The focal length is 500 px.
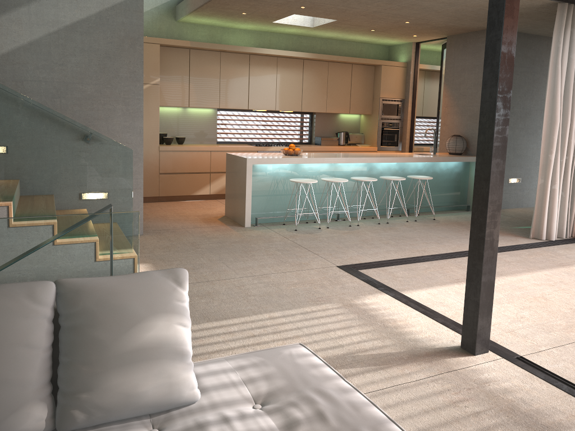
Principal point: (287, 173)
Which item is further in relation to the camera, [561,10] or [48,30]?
[561,10]

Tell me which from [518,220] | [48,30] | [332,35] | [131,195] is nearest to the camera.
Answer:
[131,195]

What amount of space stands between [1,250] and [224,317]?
1.77 meters

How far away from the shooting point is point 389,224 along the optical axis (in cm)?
690

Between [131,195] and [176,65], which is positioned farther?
[176,65]

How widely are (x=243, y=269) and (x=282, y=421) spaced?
2965mm

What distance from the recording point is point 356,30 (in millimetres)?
8548

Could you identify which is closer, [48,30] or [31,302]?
[31,302]

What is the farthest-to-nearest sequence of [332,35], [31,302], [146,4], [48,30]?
[332,35] → [146,4] → [48,30] → [31,302]

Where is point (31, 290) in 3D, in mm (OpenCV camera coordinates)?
(-855, 389, 1656)

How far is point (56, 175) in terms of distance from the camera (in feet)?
13.6

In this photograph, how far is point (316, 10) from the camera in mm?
7026

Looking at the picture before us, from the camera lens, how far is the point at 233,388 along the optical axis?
196 cm

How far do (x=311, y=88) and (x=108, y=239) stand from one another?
717 centimetres

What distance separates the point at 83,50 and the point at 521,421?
5.10m

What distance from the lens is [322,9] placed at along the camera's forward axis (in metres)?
6.94

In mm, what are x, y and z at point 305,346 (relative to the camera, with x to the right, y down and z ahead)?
(84, 822, 2362)

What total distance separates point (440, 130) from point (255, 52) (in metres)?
3.59

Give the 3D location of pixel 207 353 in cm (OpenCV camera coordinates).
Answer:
(-49, 110, 304)

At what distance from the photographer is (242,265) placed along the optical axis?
4825 mm

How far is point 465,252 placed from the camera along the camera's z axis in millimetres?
5589

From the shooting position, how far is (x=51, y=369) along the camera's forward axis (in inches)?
66.1

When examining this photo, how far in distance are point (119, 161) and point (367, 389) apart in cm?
284
